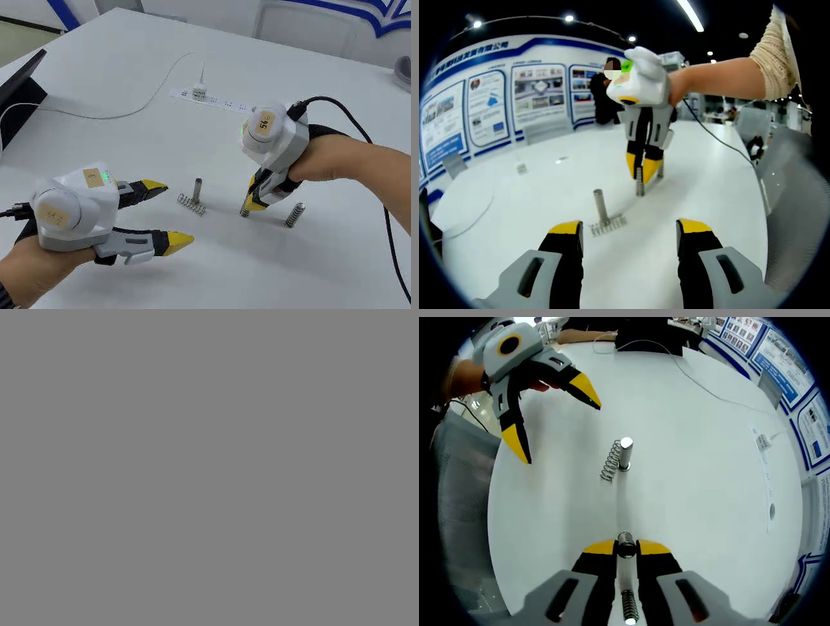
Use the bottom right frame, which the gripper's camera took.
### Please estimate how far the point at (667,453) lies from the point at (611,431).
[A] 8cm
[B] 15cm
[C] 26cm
[A]

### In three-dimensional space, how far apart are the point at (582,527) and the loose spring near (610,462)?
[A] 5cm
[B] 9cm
[B]

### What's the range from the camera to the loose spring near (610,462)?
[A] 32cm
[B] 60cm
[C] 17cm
[C]

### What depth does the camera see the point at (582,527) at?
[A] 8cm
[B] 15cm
[B]

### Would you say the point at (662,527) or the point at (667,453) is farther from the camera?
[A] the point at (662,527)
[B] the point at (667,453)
[B]

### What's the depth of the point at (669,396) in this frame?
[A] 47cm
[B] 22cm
[B]

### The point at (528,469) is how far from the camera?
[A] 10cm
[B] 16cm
[B]

